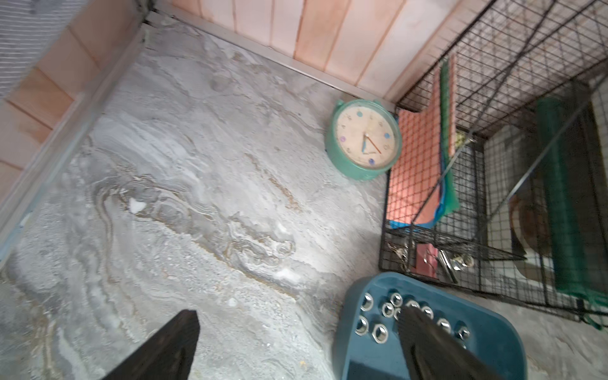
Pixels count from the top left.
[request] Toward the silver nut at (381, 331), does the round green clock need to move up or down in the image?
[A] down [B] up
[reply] [A] down
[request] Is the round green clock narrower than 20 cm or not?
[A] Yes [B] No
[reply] [A] Yes
